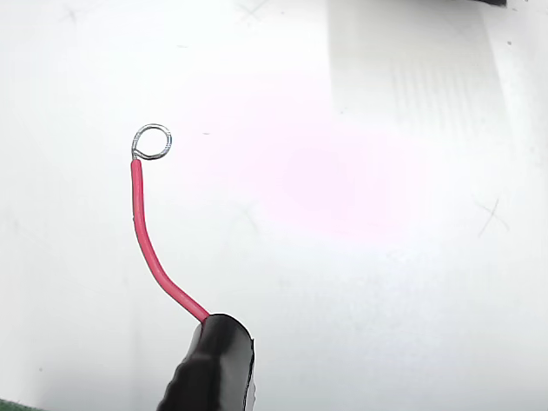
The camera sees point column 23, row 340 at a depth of 175 mm.
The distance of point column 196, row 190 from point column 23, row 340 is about 78 mm.
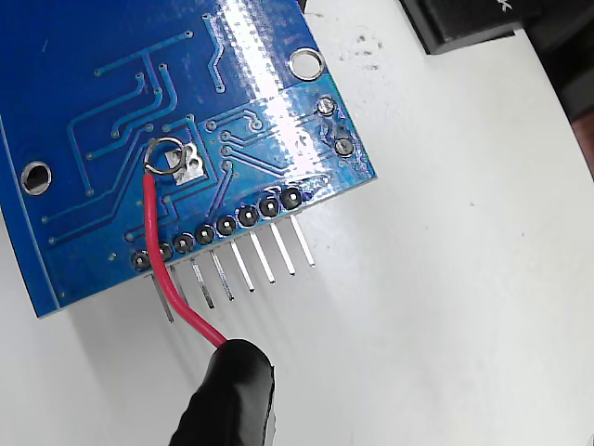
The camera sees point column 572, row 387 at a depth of 236 mm.
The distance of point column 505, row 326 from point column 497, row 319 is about 5 mm.
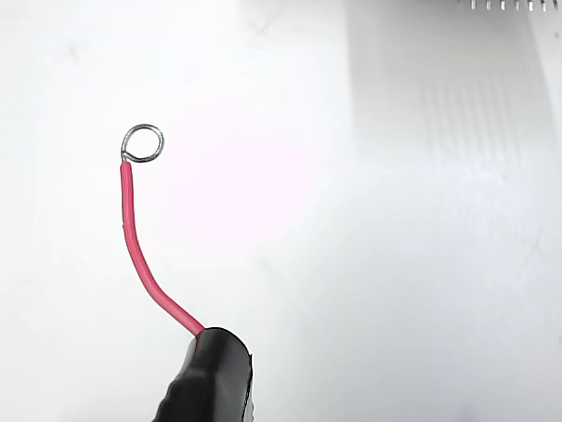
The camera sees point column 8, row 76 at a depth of 300 mm.
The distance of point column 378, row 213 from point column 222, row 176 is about 65 mm.
